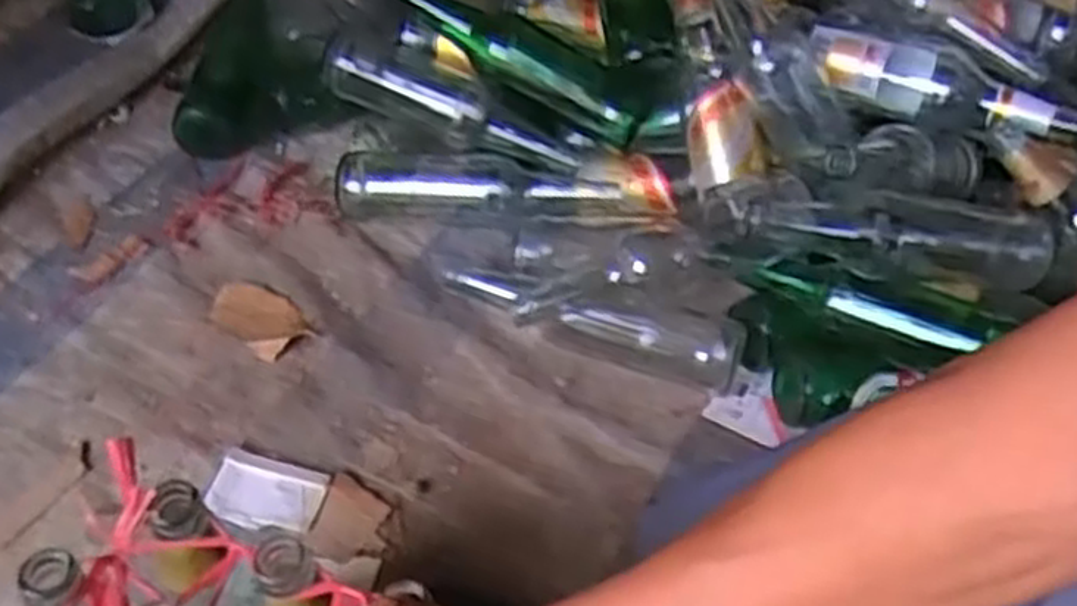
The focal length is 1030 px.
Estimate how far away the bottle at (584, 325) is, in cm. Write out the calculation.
Opposite edges: (448, 269), (737, 361)
Actual size ~ 26.5 cm
Apparent size = sqrt((737 - 448)**2 + (361 - 269)**2) = 303 px
Depth = focal length * actual size / apparent size = 1030 * 26.5 / 303 = 90.1 cm
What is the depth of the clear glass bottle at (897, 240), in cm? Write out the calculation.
Opposite edges: (740, 212), (1053, 262)
Actual size ~ 24.9 cm
Apparent size = sqrt((1053 - 740)**2 + (262 - 212)**2) = 317 px
Depth = focal length * actual size / apparent size = 1030 * 24.9 / 317 = 80.9 cm
